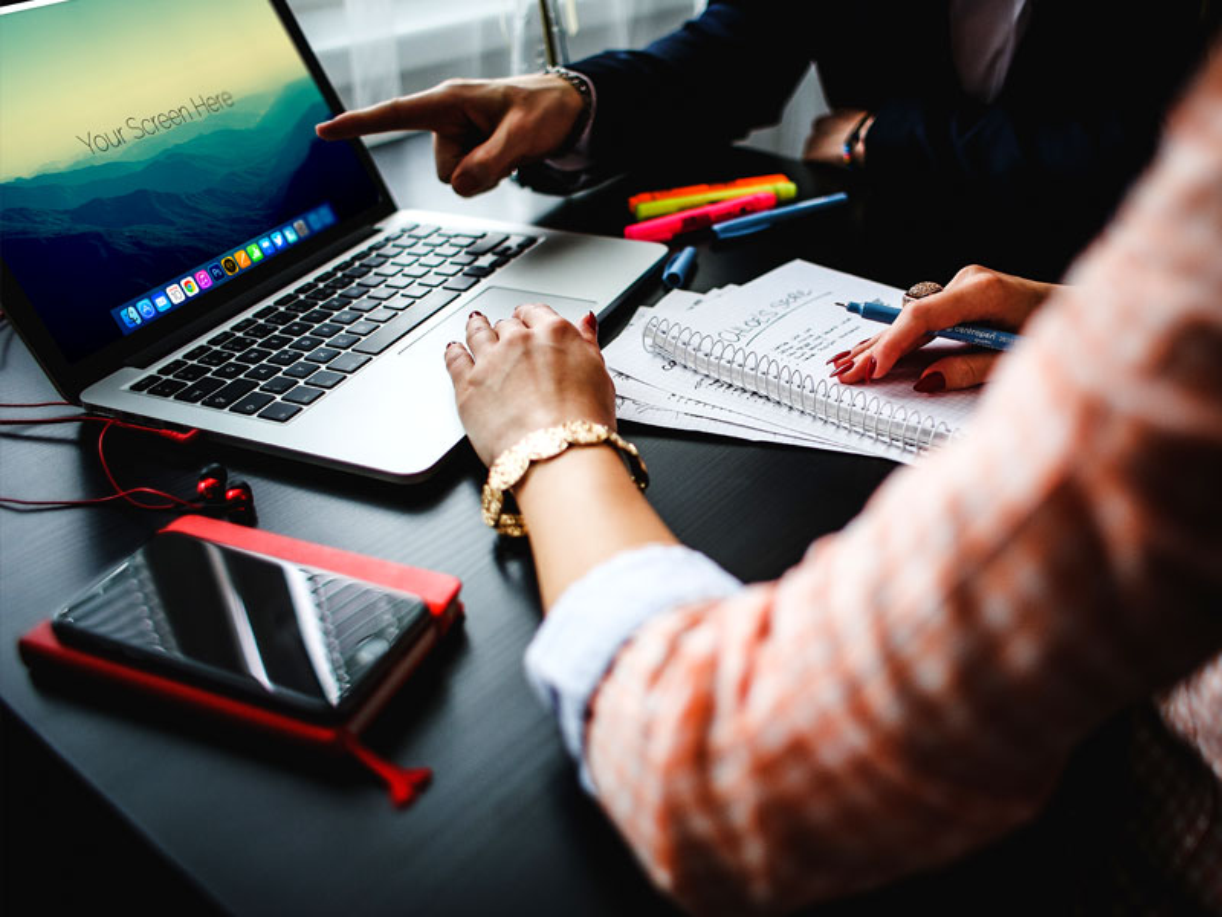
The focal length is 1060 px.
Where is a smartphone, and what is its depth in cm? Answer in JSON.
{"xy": [246, 624], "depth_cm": 39.7}
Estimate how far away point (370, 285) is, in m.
0.649
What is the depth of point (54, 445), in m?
0.554
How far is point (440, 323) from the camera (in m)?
0.610
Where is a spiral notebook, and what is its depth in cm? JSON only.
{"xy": [778, 367], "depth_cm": 56.2}
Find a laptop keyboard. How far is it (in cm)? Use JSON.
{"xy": [333, 323], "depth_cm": 61.0}
